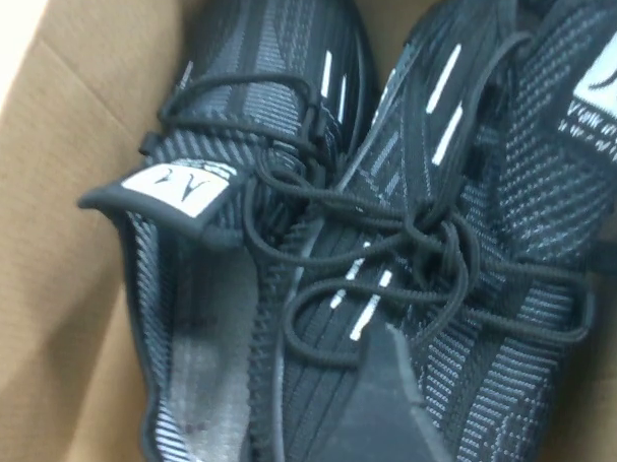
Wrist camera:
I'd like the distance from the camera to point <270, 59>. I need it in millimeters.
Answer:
About 272 millimeters.
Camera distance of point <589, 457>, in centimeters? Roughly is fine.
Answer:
About 20 centimeters.
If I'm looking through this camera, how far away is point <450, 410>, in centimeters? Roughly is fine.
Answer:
About 20 centimeters.
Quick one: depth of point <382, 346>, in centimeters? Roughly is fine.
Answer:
About 10 centimeters.
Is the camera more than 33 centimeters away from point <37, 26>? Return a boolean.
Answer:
False
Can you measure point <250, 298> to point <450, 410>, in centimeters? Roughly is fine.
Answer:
About 8 centimeters.
